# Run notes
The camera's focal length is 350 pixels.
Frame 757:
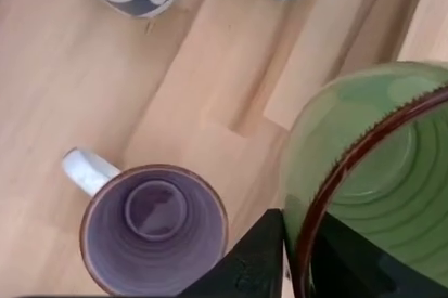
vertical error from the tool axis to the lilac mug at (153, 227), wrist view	10 cm down
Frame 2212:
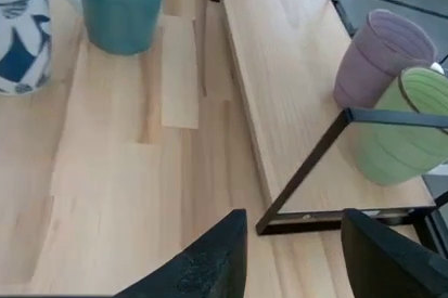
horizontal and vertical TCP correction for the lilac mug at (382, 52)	11 cm to the right and 3 cm up
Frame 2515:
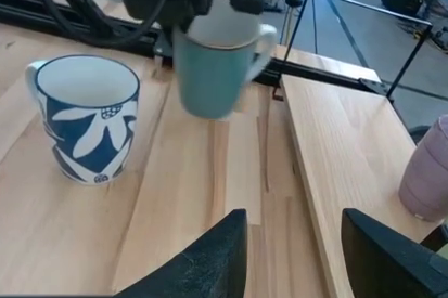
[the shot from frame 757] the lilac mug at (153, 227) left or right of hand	left
